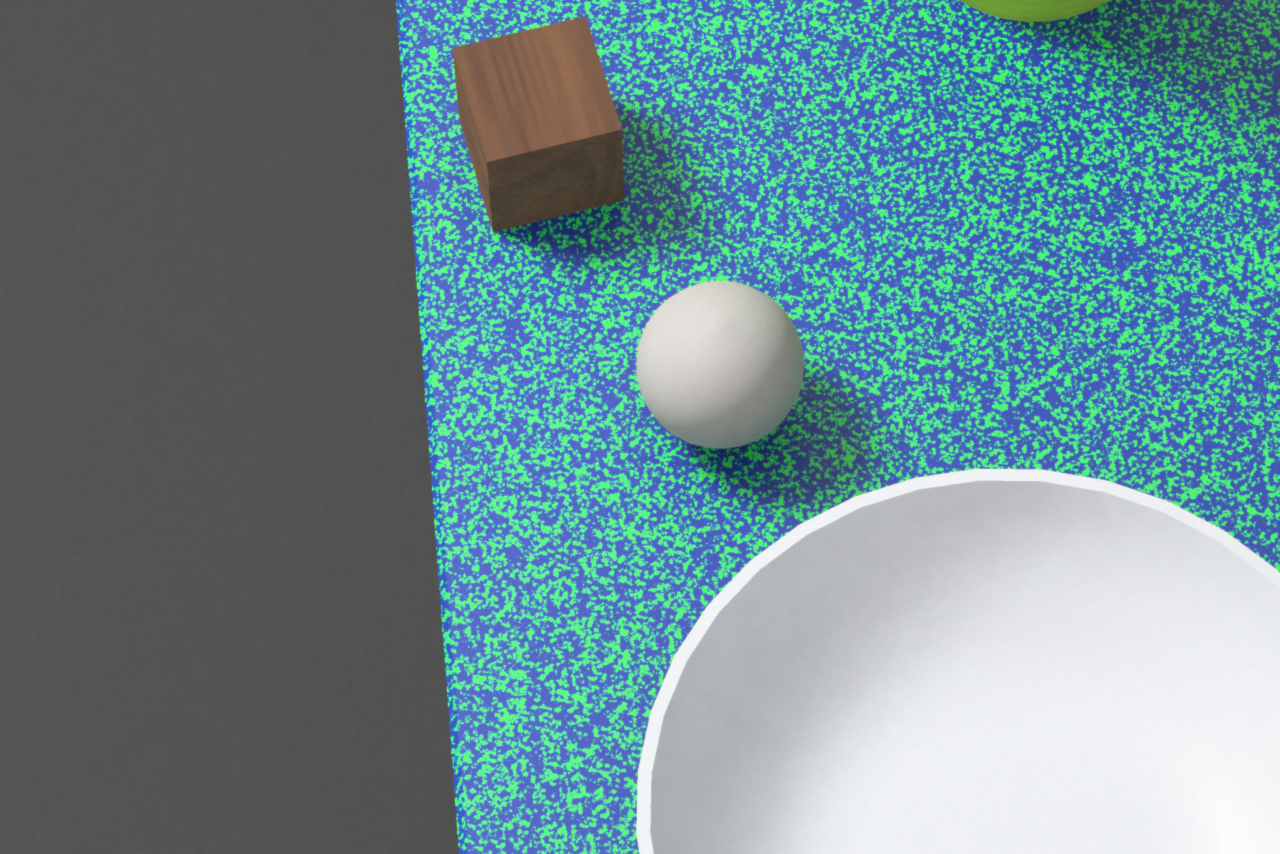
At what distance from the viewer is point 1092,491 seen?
972mm

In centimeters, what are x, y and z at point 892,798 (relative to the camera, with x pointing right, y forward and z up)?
(5.8, 97.5, -8.5)

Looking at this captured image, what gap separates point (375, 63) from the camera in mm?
1862

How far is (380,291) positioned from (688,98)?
2.469 feet

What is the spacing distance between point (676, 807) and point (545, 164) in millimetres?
171

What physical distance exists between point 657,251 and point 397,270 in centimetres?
77.5

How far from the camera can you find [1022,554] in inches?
38.74

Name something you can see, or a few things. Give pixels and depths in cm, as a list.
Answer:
- ball (720, 364): 99.0 cm

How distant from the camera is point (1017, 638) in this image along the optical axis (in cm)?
98.8

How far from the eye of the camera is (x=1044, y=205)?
1.052 metres

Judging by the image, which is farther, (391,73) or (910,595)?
(391,73)

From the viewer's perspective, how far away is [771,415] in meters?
0.999

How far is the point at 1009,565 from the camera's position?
38.78 inches

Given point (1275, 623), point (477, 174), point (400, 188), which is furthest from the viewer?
point (400, 188)

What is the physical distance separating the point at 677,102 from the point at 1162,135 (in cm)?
12.1

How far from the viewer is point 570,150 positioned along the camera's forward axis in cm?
102.6

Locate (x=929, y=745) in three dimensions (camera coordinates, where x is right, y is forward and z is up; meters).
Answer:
(0.067, 0.981, -0.073)

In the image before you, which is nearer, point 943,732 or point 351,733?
point 943,732
